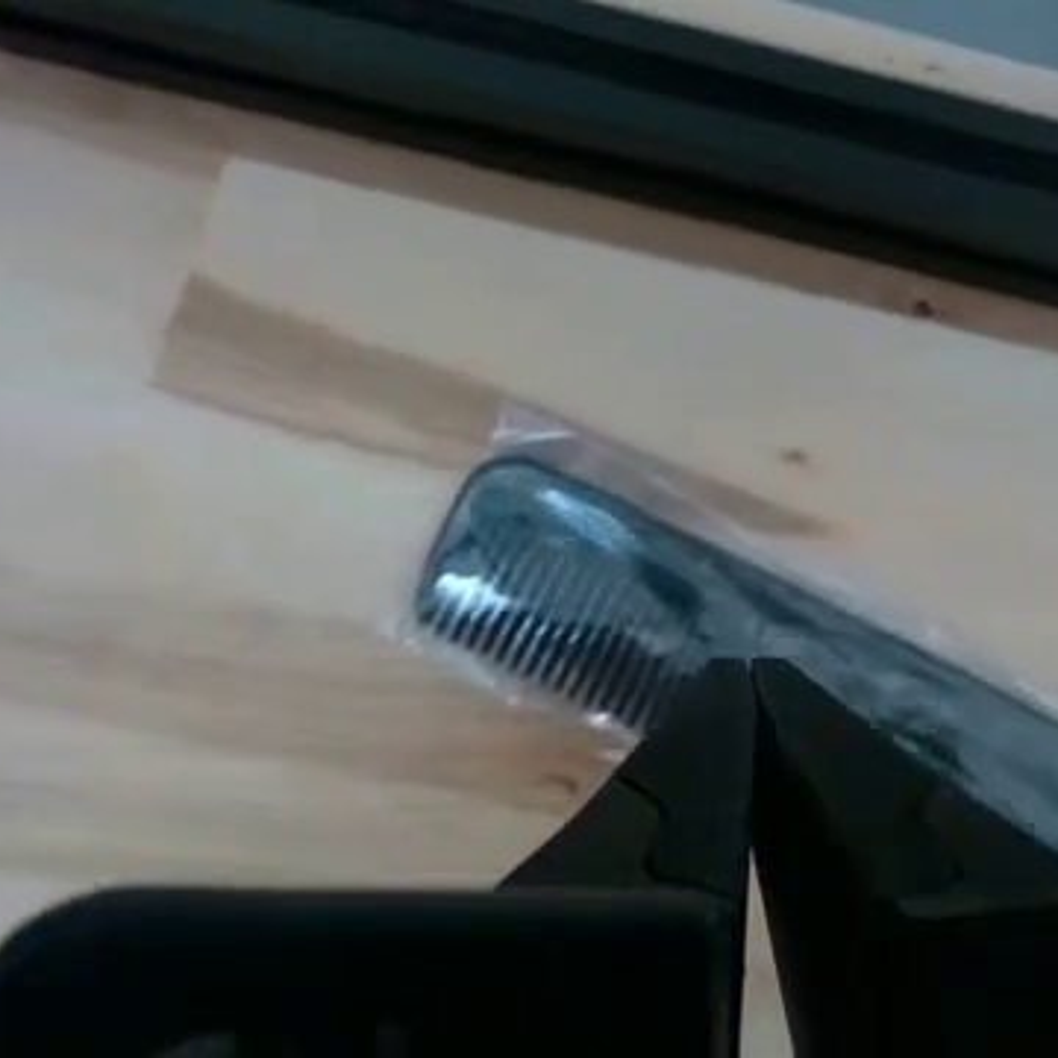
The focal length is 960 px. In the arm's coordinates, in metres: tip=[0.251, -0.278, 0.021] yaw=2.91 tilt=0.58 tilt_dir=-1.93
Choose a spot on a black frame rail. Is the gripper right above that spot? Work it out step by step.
Black frame rail: at (894, 133)
Spot straight below the gripper: (711, 707)
Gap right in the image ≈ 0.026 m
Gap up in the image ≈ 0.086 m
Image right, in the arm's axes = (cos(yaw), sin(yaw)) = (cos(2.91), sin(2.91)) = (-0.973, 0.230)
Image up, in the arm's axes = (-sin(yaw), cos(yaw)) = (-0.230, -0.973)
Move = gap right · image right + gap up · image up = 0.026 · (-0.973, 0.230) + 0.086 · (-0.230, -0.973) = (-0.045, -0.078) m
Goal = tip + move = (0.251, -0.278) + (-0.045, -0.078) = (0.206, -0.356) m
Distance to move = √((-0.045)² + (-0.078)²) = 0.090 m
Lined up (within 0.02 m)? 0.090 ≥ 0.02, so no
